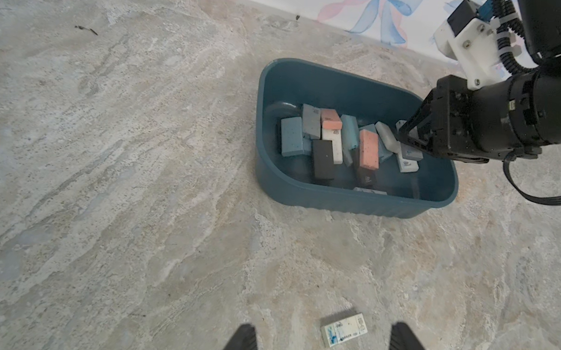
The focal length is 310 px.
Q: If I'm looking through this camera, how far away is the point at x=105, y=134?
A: 33.5 cm
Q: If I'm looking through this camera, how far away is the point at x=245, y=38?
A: 45.4 cm
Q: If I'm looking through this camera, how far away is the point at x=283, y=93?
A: 39.3 cm
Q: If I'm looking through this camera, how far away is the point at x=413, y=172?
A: 41.6 cm
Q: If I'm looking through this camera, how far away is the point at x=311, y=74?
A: 37.8 cm
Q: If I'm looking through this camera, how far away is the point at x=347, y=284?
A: 32.6 cm
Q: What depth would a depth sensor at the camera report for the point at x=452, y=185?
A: 34.8 cm
